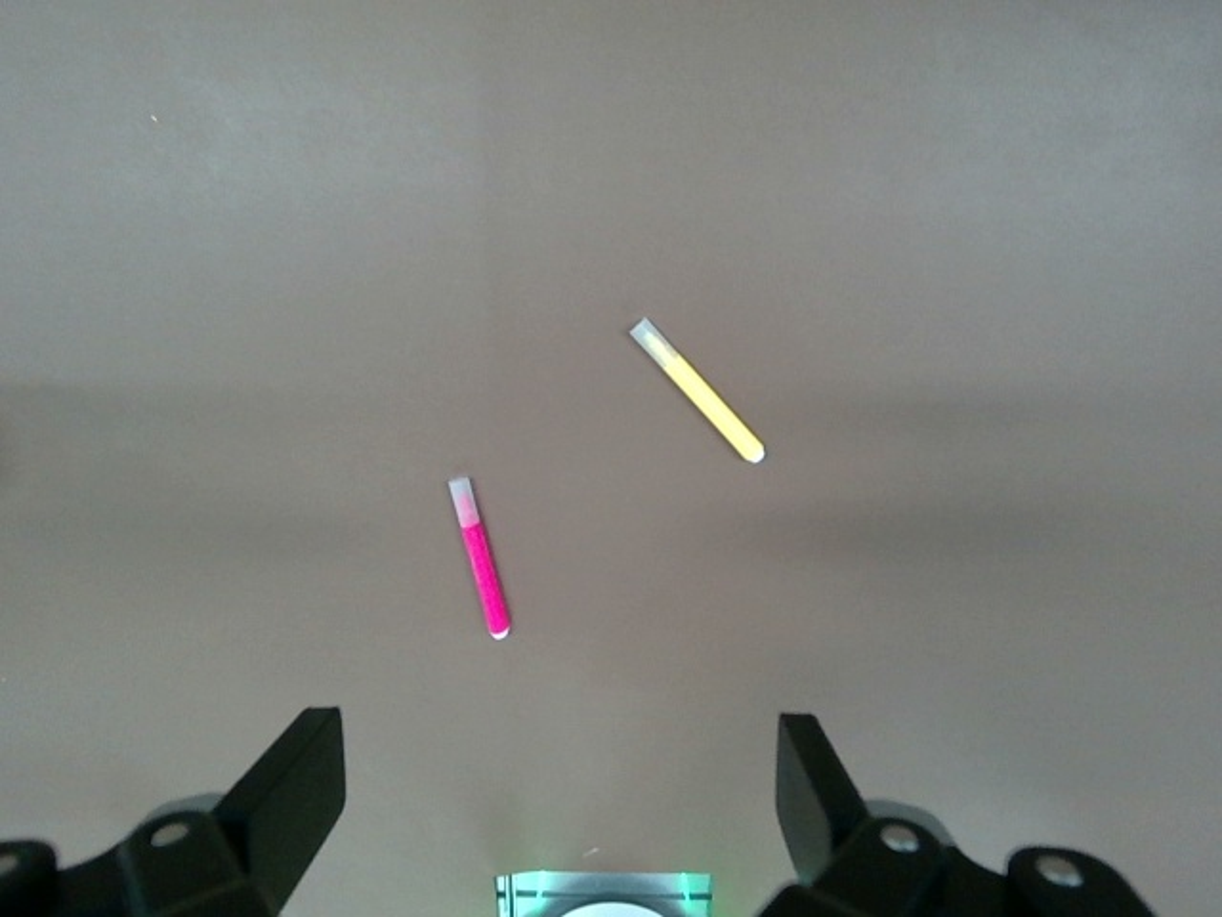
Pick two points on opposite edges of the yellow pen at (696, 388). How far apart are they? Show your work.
Real size ≈ 13.3 cm
Edge pixels: (636, 323), (760, 459)
Apparent size = √((760 − 636)² + (459 − 323)²) = 184 px
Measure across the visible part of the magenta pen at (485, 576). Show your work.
Real size ≈ 13.5 cm
Edge pixels: (458, 477), (502, 637)
Apparent size = √((502 − 458)² + (637 − 477)²) = 166 px
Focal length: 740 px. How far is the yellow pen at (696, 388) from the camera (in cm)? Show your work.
Distance = focal length × real size ÷ apparent size = 740 × 13.3 ÷ 184 = 53.5 cm
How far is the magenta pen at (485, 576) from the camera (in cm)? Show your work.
Distance = focal length × real size ÷ apparent size = 740 × 13.5 ÷ 166 = 60.2 cm
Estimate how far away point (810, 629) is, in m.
0.587
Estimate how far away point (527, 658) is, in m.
0.598
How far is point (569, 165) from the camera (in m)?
0.487
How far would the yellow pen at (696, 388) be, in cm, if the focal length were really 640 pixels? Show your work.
Distance = focal length × real size ÷ apparent size = 640 × 13.3 ÷ 184 = 46.3 cm
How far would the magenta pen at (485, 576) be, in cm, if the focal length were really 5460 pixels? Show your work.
Distance = focal length × real size ÷ apparent size = 5460 × 13.5 ÷ 166 = 444.0 cm
